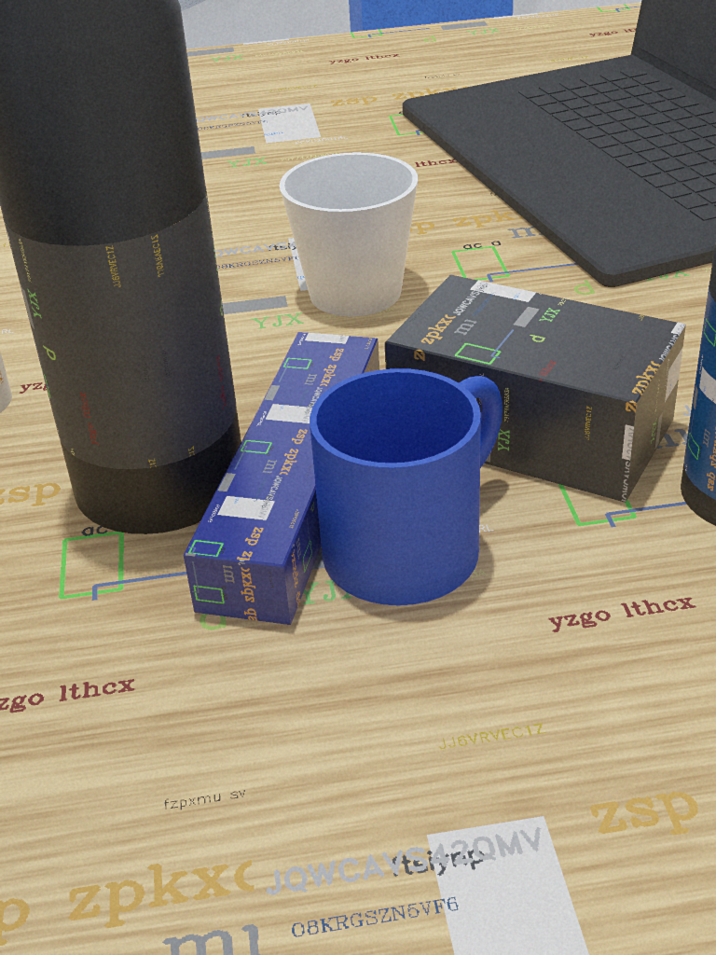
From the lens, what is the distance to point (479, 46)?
1.113m

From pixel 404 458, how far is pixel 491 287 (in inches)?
4.77

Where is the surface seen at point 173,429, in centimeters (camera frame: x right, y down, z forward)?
(-8.5, -2.2, 55.3)

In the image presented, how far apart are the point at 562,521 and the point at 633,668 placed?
0.097 meters

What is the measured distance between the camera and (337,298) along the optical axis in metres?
0.731

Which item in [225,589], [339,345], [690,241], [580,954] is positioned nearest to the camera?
[580,954]

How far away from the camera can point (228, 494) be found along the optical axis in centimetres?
54.8

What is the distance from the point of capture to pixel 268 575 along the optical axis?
1.687ft

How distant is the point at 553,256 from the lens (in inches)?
30.91

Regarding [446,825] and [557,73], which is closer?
[446,825]

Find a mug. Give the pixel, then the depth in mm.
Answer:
(402, 505), 502 mm

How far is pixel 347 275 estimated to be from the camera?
0.716m

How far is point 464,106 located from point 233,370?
390 mm

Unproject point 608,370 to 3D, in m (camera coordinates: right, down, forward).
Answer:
(0.118, -0.051, 0.569)

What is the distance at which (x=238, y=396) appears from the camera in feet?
2.217

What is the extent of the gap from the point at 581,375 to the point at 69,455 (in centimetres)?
24.7

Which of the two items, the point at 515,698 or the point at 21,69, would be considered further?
the point at 515,698

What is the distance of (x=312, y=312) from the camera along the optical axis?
29.32 inches
